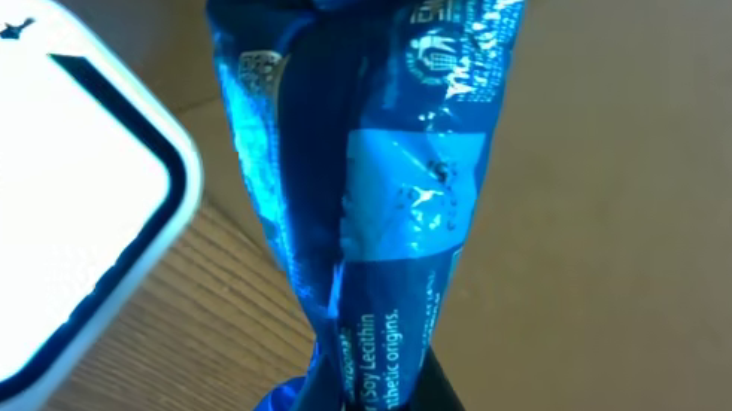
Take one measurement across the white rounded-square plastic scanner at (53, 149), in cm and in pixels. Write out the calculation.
Real span ≈ 10.6 cm
Edge pixels: (53, 2), (53, 392)
Span in pixels = 392 − 2 = 390 px
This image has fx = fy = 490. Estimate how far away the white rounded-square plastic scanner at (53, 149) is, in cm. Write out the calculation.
Depth = focal length × real span / span in pixels = 490 × 10.6 / 390 = 13.3 cm
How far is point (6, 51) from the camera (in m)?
0.118
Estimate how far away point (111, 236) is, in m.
0.141
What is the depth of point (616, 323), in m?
0.326
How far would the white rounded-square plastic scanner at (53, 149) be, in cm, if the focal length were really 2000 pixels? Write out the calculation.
Depth = focal length × real span / span in pixels = 2000 × 10.6 / 390 = 54.4 cm
